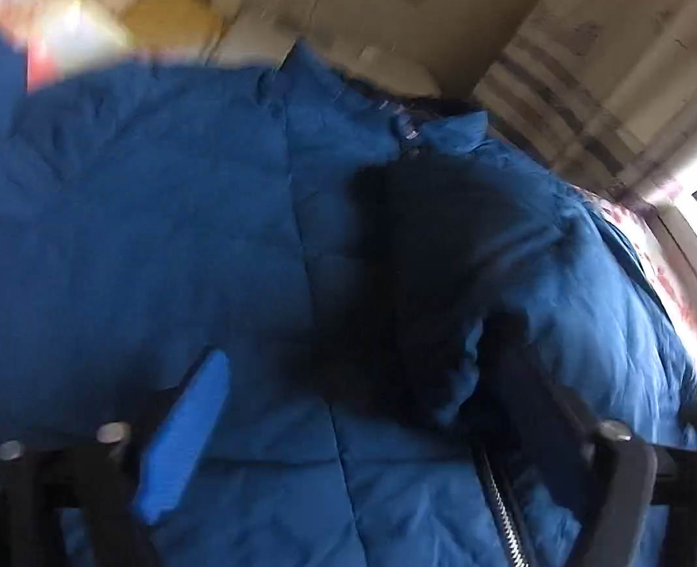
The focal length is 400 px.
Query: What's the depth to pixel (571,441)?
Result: About 71 millimeters
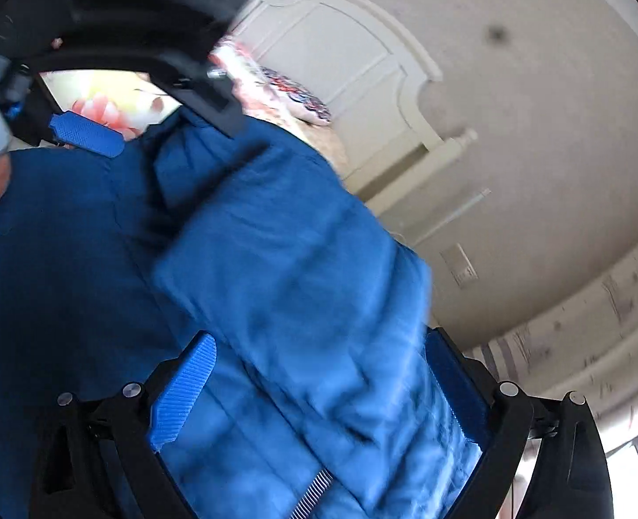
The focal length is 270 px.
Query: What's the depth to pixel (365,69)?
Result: About 907 millimeters
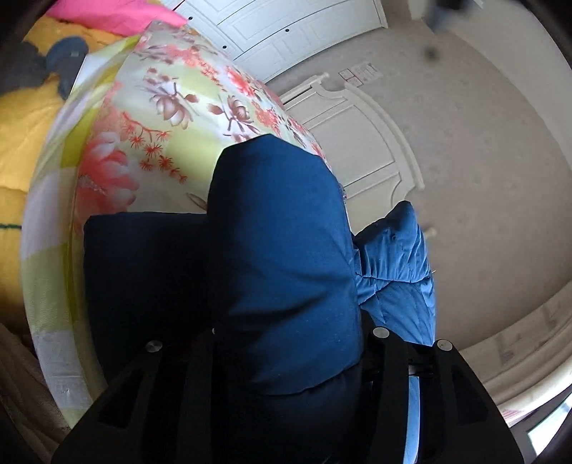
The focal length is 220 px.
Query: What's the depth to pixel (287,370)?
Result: About 64 millimeters
